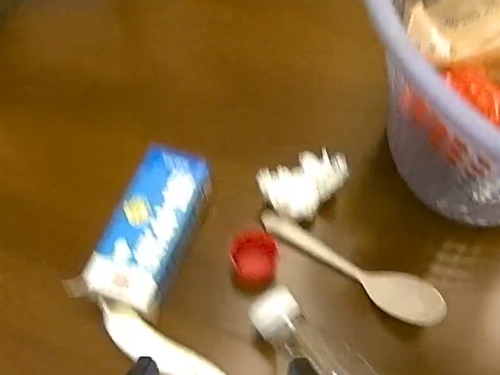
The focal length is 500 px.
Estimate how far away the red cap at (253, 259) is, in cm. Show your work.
Actual span ≈ 3.5 cm
Endpoints: (231, 259), (277, 259)
Span in the image = 277 - 231 = 46 px
Distance from the camera = focal length * actual span / span in the image = 500 * 3.5 / 46 = 38.0 cm
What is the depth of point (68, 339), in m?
0.37
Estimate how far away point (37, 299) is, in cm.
38.2
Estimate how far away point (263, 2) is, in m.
0.52
